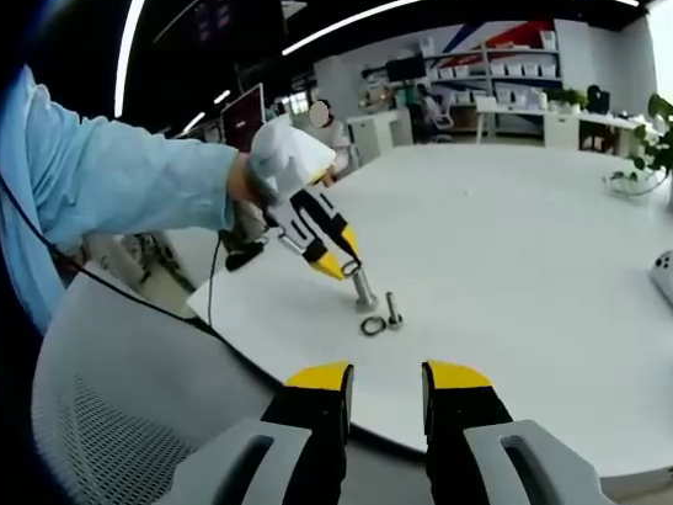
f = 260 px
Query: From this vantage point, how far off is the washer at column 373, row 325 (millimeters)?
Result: 347 mm
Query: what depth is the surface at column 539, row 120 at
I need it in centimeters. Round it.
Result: 316 cm
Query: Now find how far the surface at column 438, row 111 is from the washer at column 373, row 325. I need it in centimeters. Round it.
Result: 459 cm
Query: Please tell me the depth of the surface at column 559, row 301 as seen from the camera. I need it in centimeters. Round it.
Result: 26 cm
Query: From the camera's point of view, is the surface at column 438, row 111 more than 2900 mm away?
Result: Yes
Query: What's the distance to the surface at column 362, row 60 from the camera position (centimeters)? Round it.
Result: 449 cm
